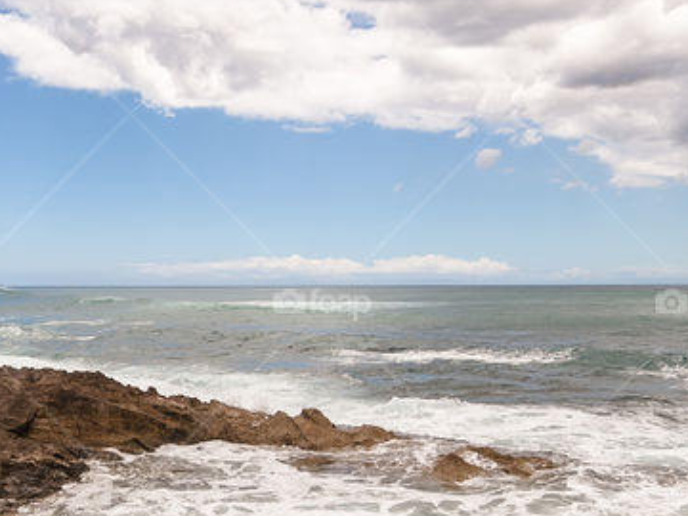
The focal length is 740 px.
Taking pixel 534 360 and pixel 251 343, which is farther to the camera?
pixel 251 343

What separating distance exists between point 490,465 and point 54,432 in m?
8.20

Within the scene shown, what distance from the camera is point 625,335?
43.4 meters

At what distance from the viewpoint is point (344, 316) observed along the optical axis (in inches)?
2574

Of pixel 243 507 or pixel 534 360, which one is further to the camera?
pixel 534 360

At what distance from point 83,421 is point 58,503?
11.7 ft

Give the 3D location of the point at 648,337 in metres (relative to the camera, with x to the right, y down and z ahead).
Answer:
(16.50, 4.75, 41.77)

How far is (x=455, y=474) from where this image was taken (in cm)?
1273

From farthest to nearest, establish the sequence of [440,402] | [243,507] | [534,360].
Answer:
[534,360] > [440,402] > [243,507]

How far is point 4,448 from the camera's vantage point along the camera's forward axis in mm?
11839

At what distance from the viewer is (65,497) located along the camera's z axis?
35.8 feet

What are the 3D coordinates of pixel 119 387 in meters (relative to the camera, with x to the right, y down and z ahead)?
(-5.02, 2.95, 15.75)

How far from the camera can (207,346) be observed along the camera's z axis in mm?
35629

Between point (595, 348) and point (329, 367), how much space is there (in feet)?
48.4

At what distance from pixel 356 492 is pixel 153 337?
102 feet

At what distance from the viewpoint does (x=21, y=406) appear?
13434mm

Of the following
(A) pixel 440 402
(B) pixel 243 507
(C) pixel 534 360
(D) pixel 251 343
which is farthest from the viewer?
(D) pixel 251 343

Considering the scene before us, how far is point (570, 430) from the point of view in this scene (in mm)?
17459

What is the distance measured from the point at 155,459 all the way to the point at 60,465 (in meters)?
1.91

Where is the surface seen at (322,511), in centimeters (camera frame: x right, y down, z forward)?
(-36, 390, 1080)

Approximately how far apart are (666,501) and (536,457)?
2.49 meters

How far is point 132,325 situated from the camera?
50.1 m
